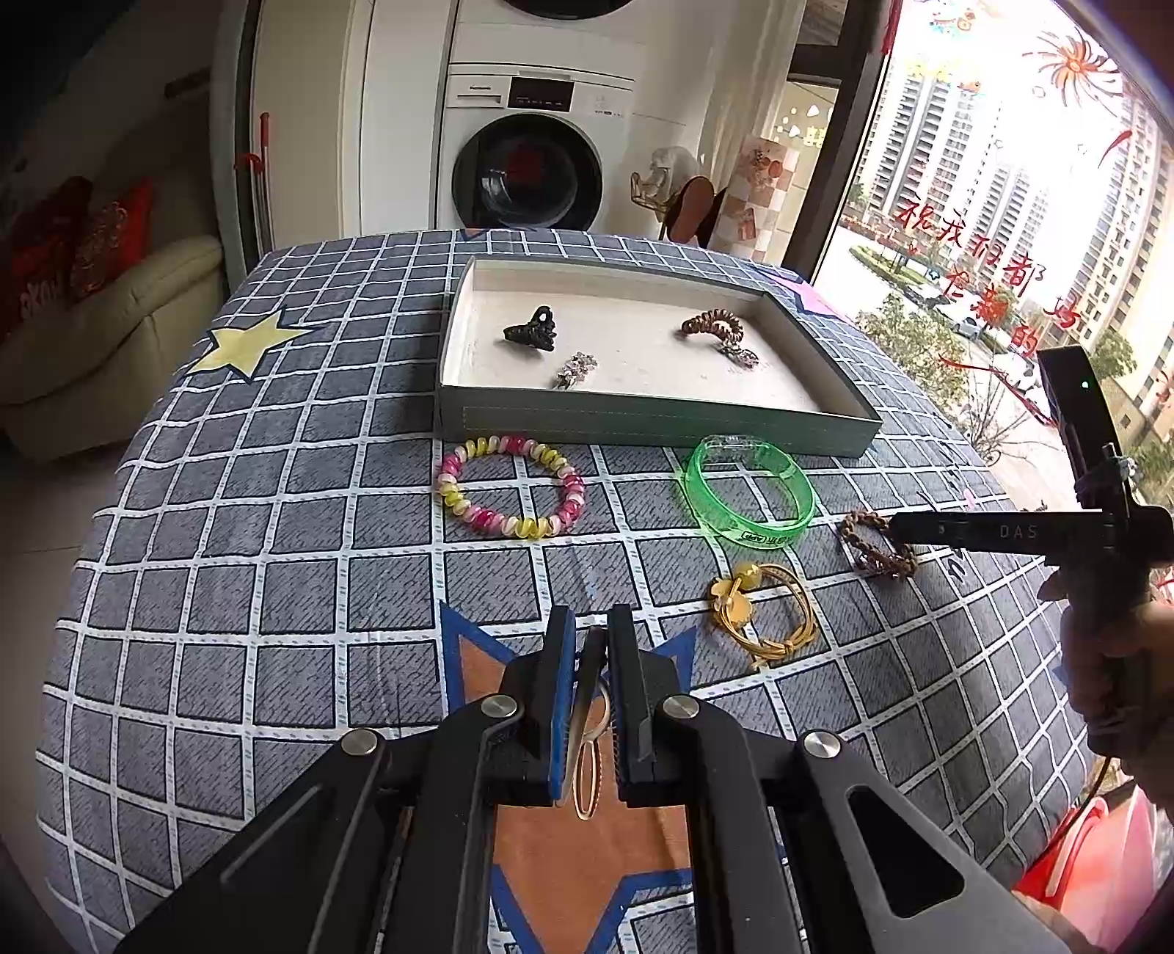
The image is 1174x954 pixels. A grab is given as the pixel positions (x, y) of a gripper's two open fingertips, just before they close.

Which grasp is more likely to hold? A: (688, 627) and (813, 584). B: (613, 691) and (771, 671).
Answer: A

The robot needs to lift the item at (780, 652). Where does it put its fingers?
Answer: [[687, 633], [820, 593]]

